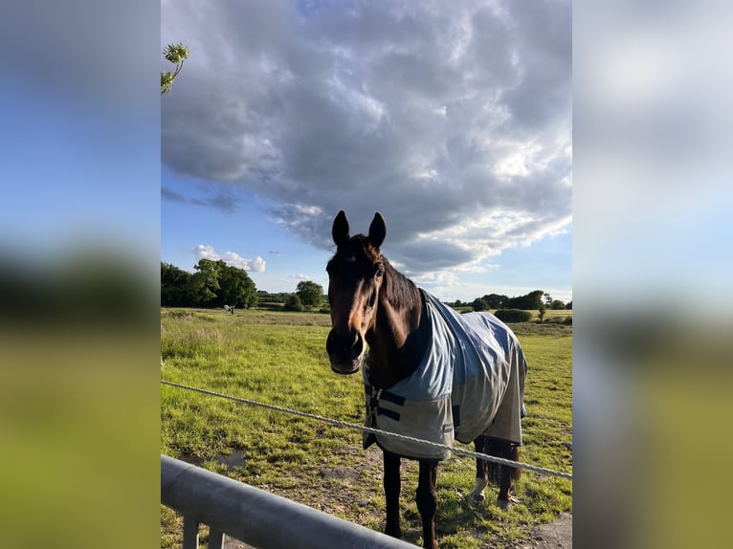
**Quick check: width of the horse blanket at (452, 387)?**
About 135.0 cm.

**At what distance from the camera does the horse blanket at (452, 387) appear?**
It's about 297.1 cm away.

